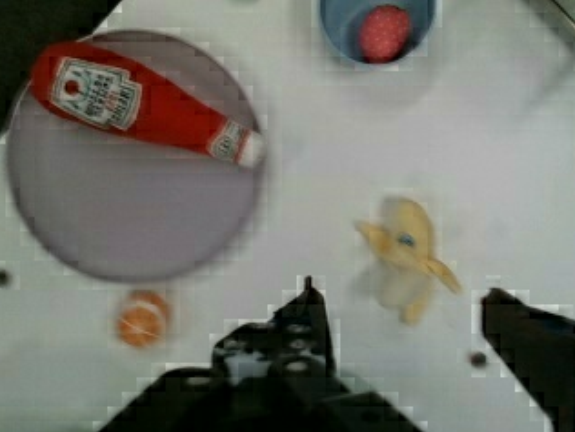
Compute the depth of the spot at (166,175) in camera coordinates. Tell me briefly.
The camera is 574 mm from the spot at (166,175).

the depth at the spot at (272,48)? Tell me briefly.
Approximately 578 mm.

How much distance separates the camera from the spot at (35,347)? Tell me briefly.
About 579 mm from the camera.

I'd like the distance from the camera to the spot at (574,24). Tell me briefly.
I'd say 562 mm.

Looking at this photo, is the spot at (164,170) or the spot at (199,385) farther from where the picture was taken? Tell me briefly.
The spot at (164,170) is the more distant one.

